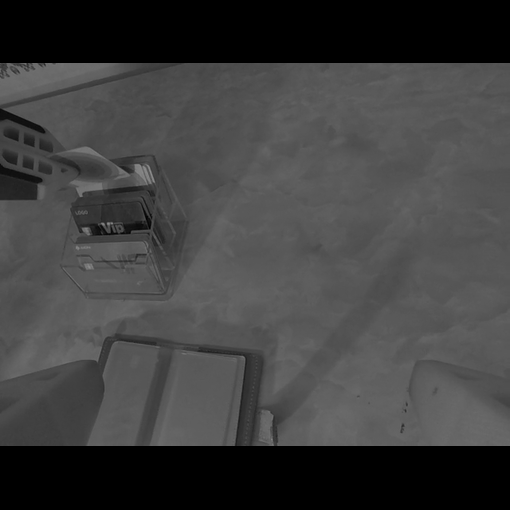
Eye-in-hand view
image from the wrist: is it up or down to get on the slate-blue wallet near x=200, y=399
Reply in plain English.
In the picture, down.
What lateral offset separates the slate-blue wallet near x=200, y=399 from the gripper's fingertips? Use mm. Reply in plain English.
Should be 44 mm to the left.
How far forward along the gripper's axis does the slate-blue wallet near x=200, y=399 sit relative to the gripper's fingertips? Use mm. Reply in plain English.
Approximately 108 mm.
